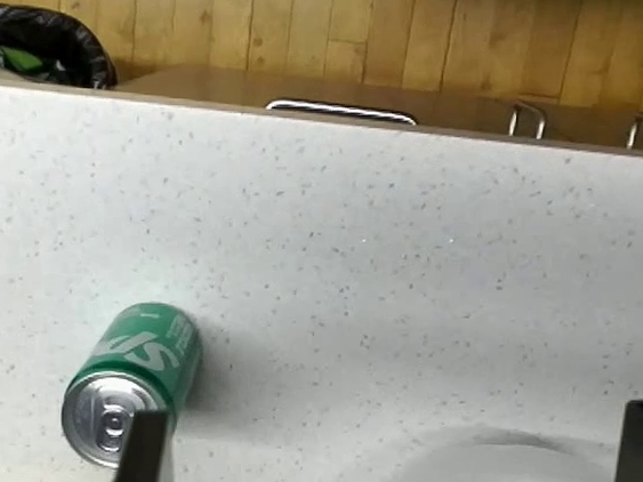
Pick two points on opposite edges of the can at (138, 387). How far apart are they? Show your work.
Physical size ≈ 5.4 cm
Edges: (91, 355), (177, 415)
Size in the image = √((177 - 91)² + (415 - 355)²) = 105 px
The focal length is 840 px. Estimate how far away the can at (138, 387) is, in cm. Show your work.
Distance from the camera = focal length × physical size / size in the image = 840 × 5.4 / 105 = 43.2 cm
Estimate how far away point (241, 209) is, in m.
0.468
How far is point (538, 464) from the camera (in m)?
0.497
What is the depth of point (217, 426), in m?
0.518
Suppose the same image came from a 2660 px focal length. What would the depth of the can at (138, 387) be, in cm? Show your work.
Distance from the camera = focal length × physical size / size in the image = 2660 × 5.4 / 105 = 136.8 cm
